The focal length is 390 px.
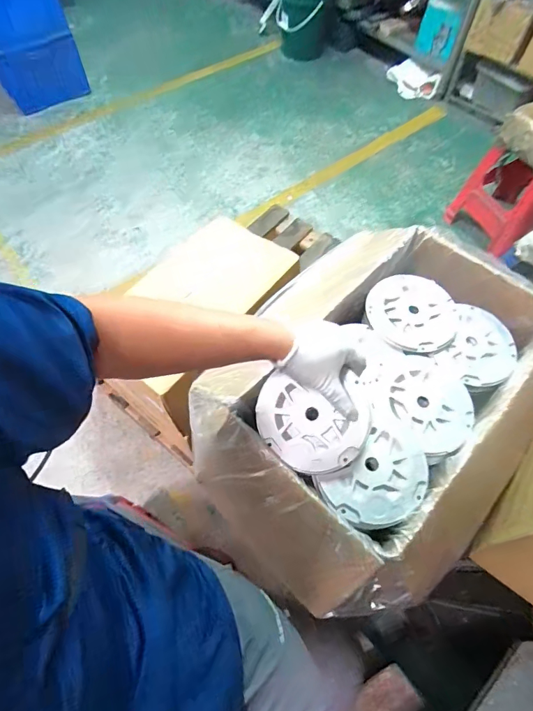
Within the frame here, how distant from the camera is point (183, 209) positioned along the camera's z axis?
1718mm

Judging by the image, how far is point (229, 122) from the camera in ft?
6.556

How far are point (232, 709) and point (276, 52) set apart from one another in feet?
9.211

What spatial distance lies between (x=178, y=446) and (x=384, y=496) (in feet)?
2.627

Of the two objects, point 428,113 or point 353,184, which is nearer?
point 353,184

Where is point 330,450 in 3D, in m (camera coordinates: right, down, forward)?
(0.076, 0.113, 0.470)

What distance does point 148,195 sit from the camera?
70.00 inches

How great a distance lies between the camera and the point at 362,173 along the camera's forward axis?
1.805 metres

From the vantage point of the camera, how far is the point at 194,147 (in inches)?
76.18

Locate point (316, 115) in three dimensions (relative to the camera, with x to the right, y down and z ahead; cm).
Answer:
(25.6, -122.9, 202.1)

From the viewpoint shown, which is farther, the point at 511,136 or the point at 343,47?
the point at 343,47

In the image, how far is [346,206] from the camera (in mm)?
1805

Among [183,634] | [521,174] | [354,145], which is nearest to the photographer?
[183,634]

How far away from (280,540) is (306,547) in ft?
0.116

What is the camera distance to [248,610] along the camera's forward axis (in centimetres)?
45.5

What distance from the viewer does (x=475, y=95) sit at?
6.328ft

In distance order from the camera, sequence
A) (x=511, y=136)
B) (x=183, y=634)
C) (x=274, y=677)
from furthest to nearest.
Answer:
(x=511, y=136) > (x=274, y=677) > (x=183, y=634)

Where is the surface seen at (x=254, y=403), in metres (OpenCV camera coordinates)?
(-0.016, 0.061, 0.502)

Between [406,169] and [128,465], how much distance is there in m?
1.709

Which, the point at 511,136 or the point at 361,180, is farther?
the point at 361,180

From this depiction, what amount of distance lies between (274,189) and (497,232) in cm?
96.7

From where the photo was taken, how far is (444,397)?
53.9 cm

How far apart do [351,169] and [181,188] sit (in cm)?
79.5
